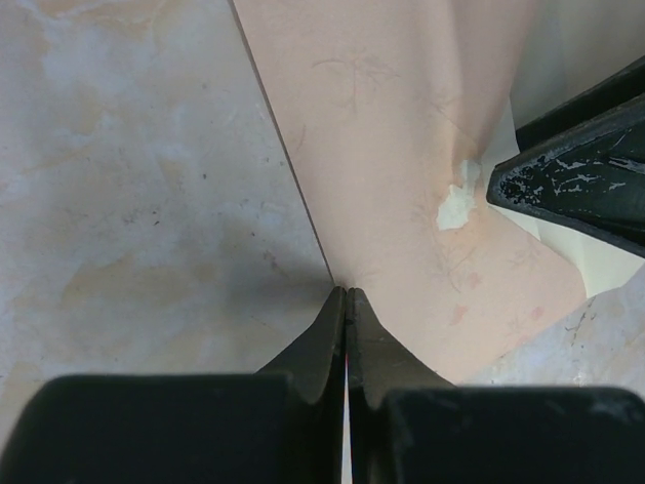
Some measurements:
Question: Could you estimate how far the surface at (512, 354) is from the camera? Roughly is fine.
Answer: 19 centimetres

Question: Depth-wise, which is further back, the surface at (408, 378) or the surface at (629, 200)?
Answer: the surface at (629, 200)

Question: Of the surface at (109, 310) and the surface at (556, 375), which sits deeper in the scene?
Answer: the surface at (556, 375)

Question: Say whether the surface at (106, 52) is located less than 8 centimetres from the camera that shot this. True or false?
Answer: false

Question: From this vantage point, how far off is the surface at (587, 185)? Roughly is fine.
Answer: 12 centimetres

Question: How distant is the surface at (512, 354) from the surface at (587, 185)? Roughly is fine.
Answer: 10 centimetres

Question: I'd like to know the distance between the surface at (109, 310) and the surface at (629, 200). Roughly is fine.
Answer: 15 centimetres

